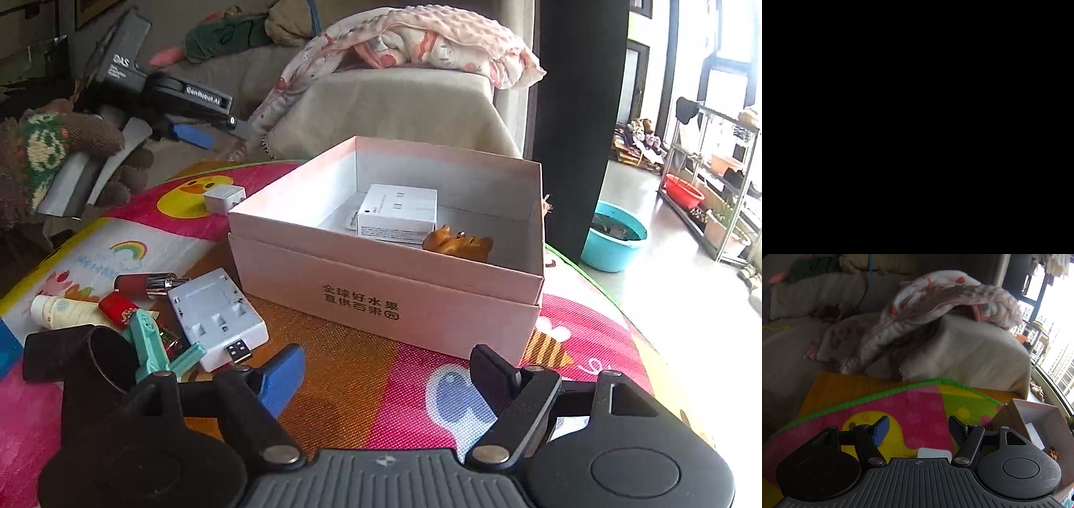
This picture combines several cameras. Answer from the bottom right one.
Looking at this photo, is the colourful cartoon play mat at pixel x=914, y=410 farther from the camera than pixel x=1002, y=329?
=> No
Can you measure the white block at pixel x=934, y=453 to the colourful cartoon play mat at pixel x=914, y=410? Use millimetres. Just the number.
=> 84
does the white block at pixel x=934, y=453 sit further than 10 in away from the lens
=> No
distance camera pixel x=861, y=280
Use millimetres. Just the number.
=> 610
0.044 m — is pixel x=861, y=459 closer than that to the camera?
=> No
